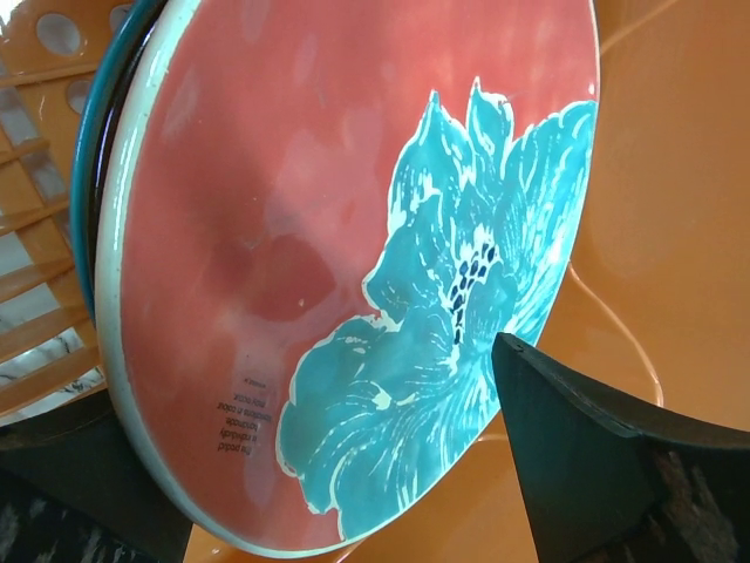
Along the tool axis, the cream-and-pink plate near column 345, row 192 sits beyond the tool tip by 1.5 cm.
